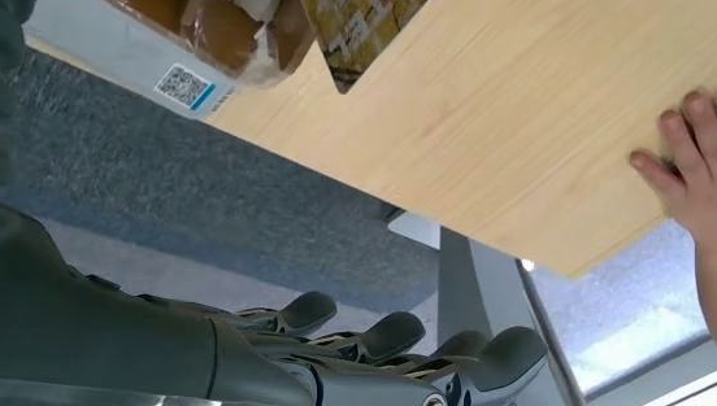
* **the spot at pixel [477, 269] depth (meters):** 1.39
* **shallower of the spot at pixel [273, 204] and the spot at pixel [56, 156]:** spot at pixel [56, 156]
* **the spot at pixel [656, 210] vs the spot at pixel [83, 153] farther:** spot at pixel [83, 153]
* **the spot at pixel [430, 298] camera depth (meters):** 2.06
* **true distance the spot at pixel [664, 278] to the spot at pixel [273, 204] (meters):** 1.79
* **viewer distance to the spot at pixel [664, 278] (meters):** 2.34
